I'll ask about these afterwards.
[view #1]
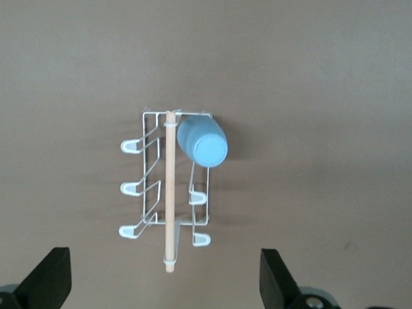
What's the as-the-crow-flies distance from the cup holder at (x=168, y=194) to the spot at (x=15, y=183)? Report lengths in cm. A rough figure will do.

About 38 cm

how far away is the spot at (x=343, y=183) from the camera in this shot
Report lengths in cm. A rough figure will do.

About 67 cm

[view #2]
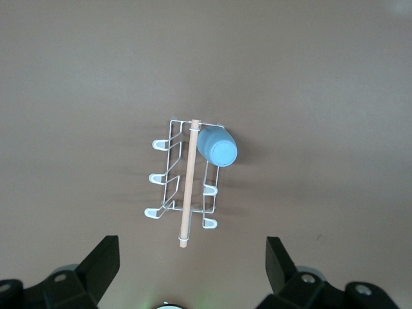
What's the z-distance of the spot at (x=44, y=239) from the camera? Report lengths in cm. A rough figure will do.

About 67 cm

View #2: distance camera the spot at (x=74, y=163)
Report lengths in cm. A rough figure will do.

About 64 cm

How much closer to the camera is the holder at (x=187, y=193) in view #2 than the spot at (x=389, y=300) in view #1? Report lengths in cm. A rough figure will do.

25 cm

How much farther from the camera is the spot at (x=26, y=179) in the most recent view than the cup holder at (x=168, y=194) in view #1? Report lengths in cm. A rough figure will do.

16 cm

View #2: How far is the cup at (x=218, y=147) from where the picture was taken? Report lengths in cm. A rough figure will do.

About 46 cm

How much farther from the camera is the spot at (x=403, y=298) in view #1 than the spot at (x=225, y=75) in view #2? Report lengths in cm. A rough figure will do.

12 cm

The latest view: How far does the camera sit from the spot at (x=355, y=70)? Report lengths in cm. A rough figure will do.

About 60 cm

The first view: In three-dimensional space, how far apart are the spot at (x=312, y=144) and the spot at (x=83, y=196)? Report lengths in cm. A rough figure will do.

About 48 cm

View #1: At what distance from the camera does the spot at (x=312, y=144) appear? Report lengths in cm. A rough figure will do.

About 65 cm

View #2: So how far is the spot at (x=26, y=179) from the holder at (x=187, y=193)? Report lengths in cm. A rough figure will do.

About 47 cm

